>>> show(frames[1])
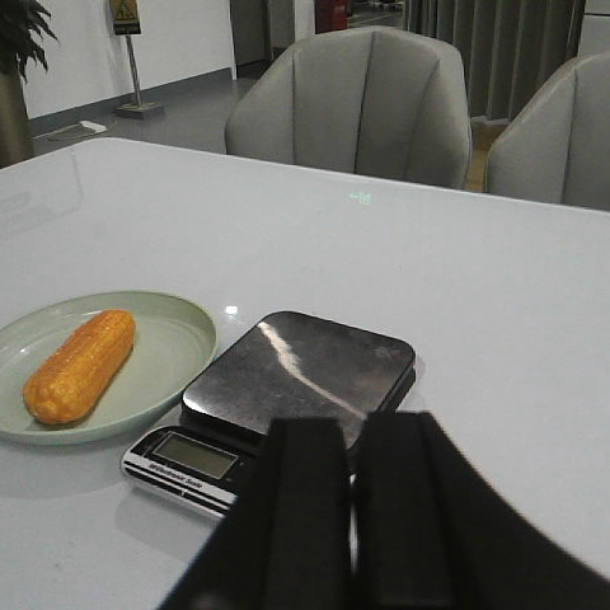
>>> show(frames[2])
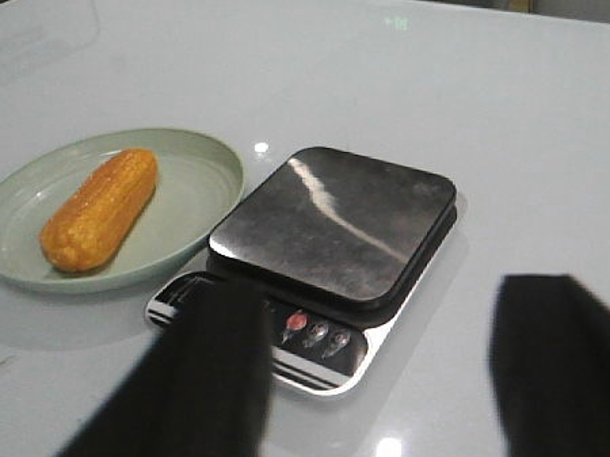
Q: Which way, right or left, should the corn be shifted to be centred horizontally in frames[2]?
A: Right
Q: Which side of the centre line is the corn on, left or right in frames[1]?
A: Left
